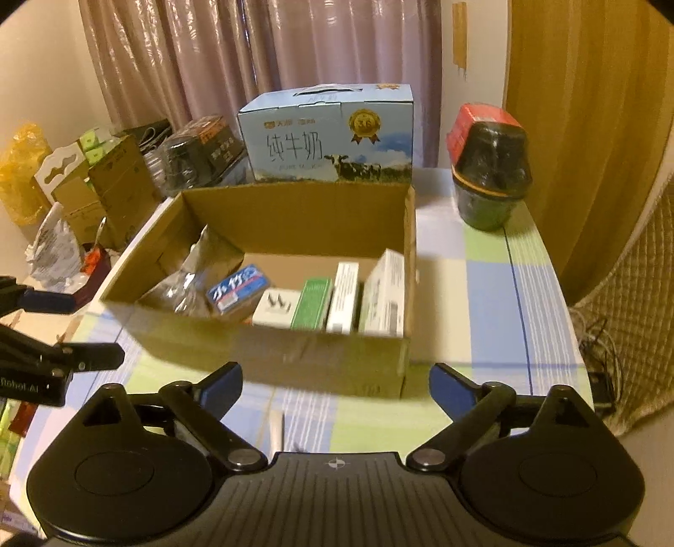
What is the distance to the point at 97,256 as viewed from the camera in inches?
35.92

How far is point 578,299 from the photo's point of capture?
30.60 inches

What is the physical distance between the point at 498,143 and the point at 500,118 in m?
0.068

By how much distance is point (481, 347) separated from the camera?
0.344 metres

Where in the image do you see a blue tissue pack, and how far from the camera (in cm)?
(238, 288), 40.4 cm

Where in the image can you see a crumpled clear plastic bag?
[189, 286]

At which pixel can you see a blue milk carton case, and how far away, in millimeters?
[328,134], 438 millimeters

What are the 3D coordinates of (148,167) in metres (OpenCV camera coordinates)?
(-0.883, -0.576, 1.210)

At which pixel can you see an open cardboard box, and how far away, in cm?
[294,353], 26.5 cm

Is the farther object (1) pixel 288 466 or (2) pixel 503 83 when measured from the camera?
(2) pixel 503 83

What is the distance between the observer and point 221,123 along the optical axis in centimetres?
51.2

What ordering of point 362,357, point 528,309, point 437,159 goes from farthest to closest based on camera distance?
point 437,159 → point 528,309 → point 362,357

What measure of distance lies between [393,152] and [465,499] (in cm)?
47.6

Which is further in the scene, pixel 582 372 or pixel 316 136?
pixel 316 136

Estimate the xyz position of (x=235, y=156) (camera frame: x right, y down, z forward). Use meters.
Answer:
(-0.197, -0.263, 0.559)

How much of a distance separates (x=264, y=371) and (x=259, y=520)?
0.931 feet

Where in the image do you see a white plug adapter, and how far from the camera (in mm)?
(276, 309), 376 mm

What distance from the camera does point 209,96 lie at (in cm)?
124.3

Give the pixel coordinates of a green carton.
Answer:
(311, 303)

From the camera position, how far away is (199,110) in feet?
4.221

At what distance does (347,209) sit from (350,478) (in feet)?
1.211

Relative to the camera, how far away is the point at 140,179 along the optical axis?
115.2 cm

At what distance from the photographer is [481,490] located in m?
0.044
